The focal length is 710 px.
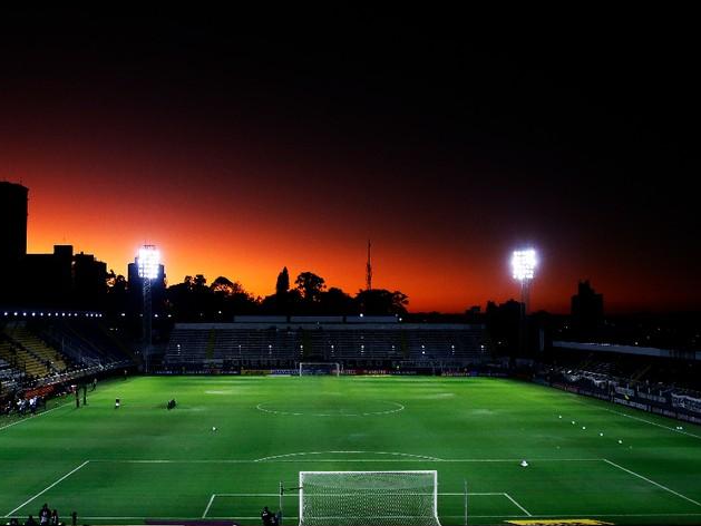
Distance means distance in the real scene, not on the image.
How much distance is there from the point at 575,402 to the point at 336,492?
35576 mm

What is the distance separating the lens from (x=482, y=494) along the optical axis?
89.8 feet

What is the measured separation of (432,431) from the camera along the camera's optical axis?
4172 centimetres

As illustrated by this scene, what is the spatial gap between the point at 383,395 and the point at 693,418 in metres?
24.4

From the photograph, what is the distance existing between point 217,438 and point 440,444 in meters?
12.0

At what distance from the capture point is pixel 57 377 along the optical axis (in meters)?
62.6

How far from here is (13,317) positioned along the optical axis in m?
68.7

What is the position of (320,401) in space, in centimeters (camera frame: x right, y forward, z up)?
(-240, 5600, -1093)

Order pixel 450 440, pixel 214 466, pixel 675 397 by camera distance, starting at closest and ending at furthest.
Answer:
pixel 214 466
pixel 450 440
pixel 675 397

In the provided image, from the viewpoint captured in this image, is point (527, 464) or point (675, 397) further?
point (675, 397)

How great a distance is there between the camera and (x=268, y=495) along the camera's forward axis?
1050 inches

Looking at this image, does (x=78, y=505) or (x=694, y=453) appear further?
(x=694, y=453)

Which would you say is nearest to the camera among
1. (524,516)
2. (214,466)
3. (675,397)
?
(524,516)

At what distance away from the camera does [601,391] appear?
5942 cm

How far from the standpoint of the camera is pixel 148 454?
34.0m

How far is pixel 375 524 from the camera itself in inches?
893

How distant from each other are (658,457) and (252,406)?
93.2 ft

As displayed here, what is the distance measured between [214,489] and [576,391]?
44.2 meters

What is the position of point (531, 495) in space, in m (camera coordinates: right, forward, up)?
(6.78, 27.31, -8.76)

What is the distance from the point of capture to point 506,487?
28446 mm

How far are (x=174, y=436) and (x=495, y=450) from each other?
17214mm

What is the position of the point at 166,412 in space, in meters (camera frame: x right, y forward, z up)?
(-12.68, 48.39, -10.34)

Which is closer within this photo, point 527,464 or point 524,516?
point 524,516
